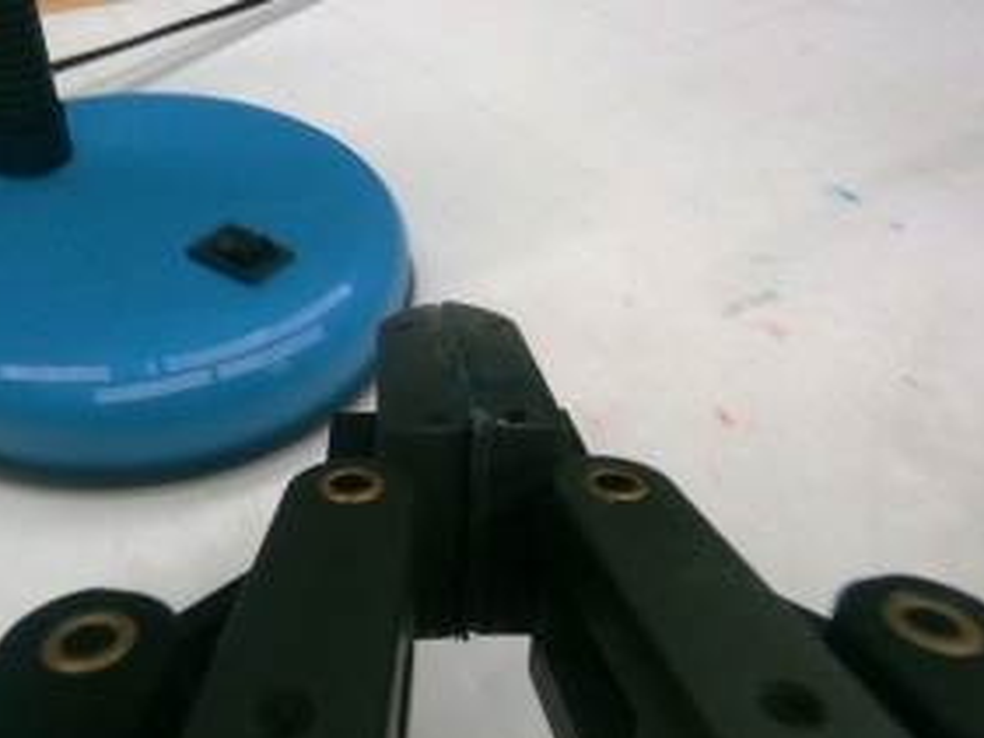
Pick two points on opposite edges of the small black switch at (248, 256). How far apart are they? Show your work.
Real size ≈ 2.0 cm
Edge pixels: (204, 237), (278, 269)
Size in pixels = √((278 − 204)² + (269 − 237)²) = 81 px
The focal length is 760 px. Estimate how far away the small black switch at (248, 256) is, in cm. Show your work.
Depth = focal length × real size / size in pixels = 760 × 2.0 / 81 = 18.8 cm
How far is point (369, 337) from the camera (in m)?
0.184
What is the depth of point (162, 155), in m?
0.210
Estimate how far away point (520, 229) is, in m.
0.243
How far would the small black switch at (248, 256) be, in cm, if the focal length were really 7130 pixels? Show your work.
Depth = focal length × real size / size in pixels = 7130 × 2.0 / 81 = 176.0 cm
